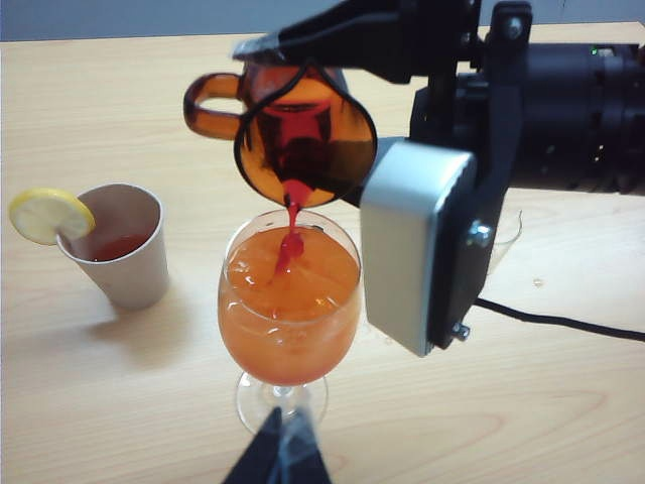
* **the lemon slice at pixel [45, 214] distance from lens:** 32.5 cm
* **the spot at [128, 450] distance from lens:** 34.2 cm
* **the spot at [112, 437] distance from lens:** 34.6 cm
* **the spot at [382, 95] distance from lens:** 61.8 cm
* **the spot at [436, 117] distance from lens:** 18.1 cm
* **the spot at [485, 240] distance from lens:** 11.8 cm
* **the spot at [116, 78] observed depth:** 57.9 cm
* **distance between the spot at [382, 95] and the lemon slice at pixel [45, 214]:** 43.8 cm
